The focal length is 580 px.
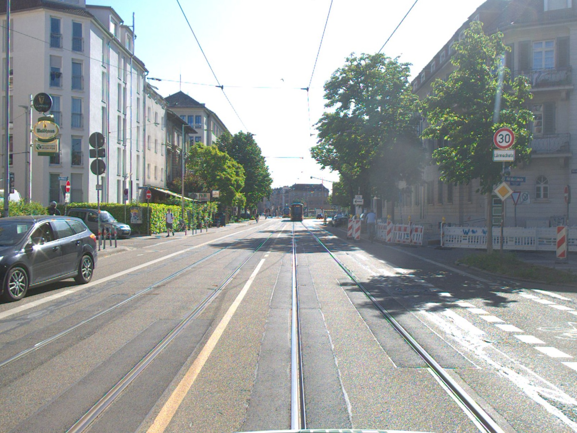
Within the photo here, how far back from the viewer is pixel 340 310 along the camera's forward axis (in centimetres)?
929

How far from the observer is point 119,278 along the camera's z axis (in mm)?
14484

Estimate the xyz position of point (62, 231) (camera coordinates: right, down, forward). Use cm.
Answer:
(-483, 30, 1268)

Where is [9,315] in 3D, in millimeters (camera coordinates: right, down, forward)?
(-4273, 1454, 9108)

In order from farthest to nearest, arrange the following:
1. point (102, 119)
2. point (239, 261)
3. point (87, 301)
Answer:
point (102, 119) → point (239, 261) → point (87, 301)

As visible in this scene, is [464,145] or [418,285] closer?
[418,285]

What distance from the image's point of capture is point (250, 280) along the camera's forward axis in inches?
527

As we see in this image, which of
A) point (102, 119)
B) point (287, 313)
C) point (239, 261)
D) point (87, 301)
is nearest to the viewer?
point (287, 313)

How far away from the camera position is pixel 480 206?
1314 inches

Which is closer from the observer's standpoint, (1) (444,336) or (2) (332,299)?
(1) (444,336)

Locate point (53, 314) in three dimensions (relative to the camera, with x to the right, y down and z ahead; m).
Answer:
(-3.63, 1.44, 9.16)

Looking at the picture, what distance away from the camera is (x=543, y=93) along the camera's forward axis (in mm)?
30571

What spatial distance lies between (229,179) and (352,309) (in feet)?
220

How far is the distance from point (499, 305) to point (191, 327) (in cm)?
538

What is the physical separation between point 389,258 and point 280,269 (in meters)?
5.05

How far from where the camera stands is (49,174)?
42815 mm

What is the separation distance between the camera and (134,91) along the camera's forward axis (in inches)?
2226

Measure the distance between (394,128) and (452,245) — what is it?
34.2 feet

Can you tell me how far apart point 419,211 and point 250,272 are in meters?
36.0

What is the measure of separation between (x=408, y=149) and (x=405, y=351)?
31.2 m

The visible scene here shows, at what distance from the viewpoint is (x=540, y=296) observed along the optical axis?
11.3 meters

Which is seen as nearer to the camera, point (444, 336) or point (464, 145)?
point (444, 336)

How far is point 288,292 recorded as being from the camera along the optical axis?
11.6 meters
